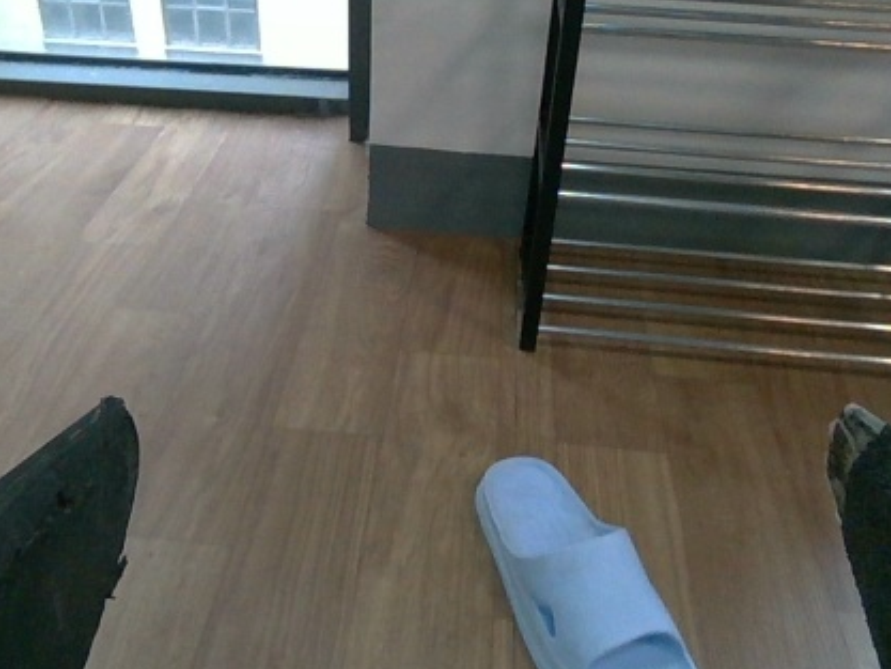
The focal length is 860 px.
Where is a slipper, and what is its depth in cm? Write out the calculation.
Pixel: (580, 588)
Edge pixels: (517, 627), (643, 564)
Size in pixels = √((643 − 517)² + (627 − 564)²) = 141 px
Physical size ≈ 10.4 cm
Depth = focal length × physical size / size in pixels = 860 × 10.4 / 141 = 63.4 cm
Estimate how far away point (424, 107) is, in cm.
96.6
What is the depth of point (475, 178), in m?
1.023
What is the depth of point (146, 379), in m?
0.839
